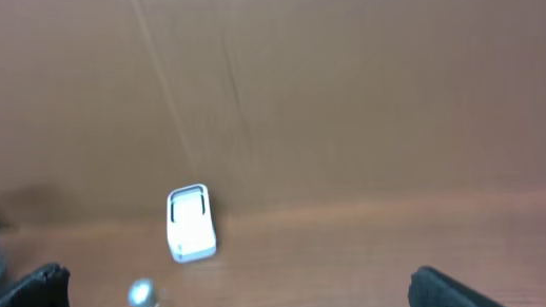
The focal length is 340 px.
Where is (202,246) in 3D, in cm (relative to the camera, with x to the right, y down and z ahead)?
(-13.8, 18.2, 66.0)

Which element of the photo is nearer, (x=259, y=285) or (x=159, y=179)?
(x=259, y=285)

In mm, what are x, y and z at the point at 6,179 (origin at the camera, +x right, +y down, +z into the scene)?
(-739, 73, 887)

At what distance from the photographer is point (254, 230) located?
2.316ft

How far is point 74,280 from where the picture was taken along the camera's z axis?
0.681 metres

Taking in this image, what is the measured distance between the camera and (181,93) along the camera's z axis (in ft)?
2.211

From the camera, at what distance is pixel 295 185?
744 millimetres

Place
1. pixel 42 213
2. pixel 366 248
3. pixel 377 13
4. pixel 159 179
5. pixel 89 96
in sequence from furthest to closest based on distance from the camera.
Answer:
1. pixel 42 213
2. pixel 159 179
3. pixel 89 96
4. pixel 366 248
5. pixel 377 13

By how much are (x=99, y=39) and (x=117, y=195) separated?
39.2 centimetres

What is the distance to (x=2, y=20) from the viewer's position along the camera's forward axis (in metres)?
0.649

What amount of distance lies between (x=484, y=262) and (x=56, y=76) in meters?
0.863

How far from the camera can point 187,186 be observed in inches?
30.91

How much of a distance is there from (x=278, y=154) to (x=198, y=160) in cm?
18.0

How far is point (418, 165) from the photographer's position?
682mm

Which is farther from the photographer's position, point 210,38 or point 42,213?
point 42,213

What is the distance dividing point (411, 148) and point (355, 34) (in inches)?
9.54

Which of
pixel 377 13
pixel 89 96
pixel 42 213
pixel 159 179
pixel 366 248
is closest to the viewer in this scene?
pixel 377 13

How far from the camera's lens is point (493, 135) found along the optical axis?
0.634 m

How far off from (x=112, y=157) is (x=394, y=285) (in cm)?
64.8

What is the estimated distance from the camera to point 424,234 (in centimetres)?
60.5

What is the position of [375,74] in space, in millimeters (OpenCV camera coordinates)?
(176, -137, 606)

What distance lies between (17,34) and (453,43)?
820 millimetres

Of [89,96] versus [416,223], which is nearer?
[416,223]
